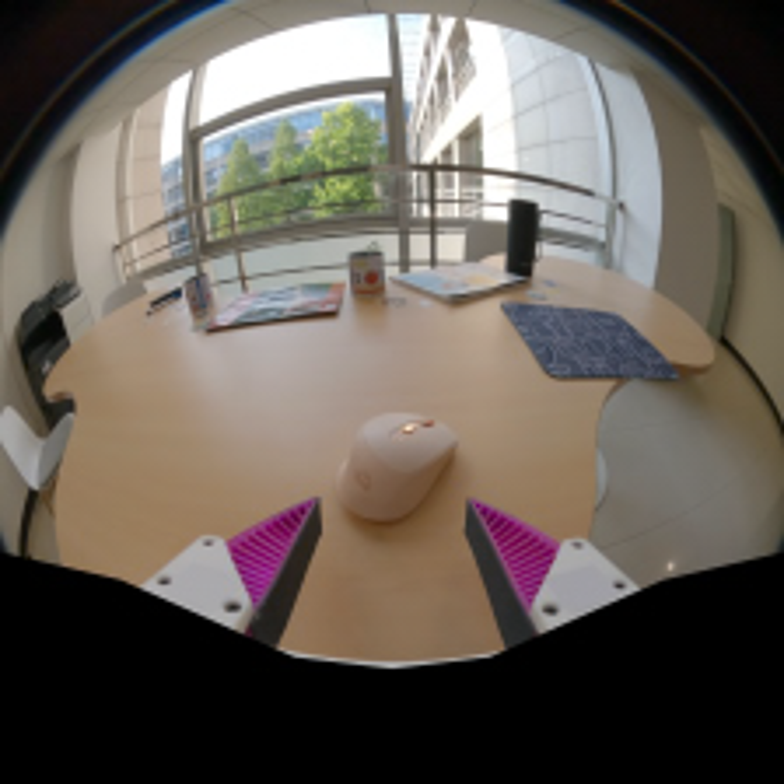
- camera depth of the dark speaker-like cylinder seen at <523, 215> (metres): 0.629
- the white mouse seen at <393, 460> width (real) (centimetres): 6.7
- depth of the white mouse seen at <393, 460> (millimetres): 212
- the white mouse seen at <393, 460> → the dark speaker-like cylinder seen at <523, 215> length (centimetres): 72.4
